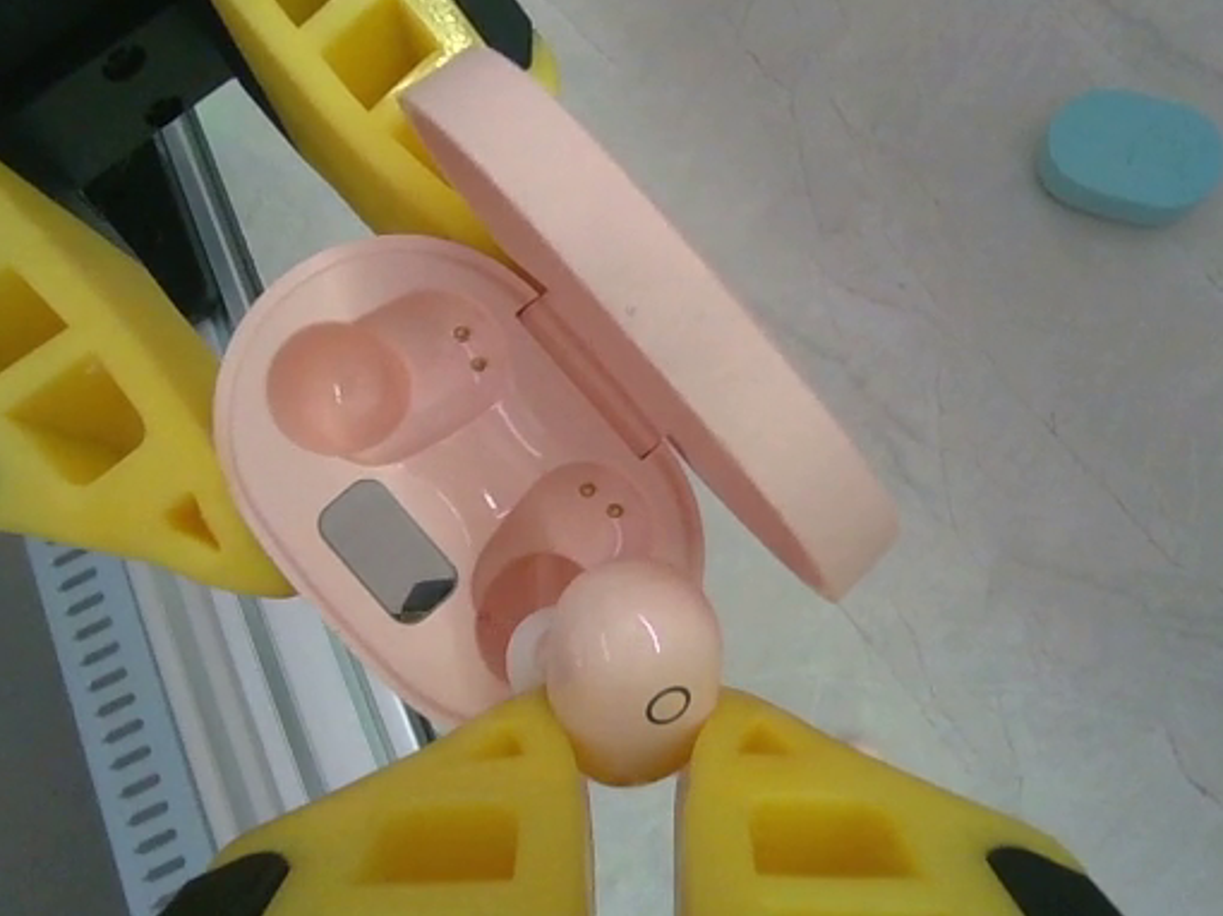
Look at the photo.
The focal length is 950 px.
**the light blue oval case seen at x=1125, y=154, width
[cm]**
My estimate is 5.9 centimeters.

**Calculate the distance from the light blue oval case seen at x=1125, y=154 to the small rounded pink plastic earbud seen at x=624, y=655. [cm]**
approx 32.8 centimeters

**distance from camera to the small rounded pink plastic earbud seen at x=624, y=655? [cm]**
That's 7.7 centimeters.

